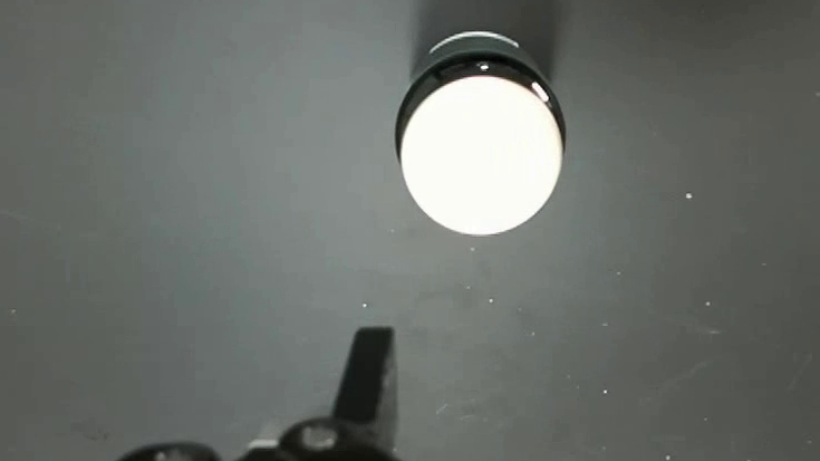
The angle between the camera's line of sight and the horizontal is 70°.
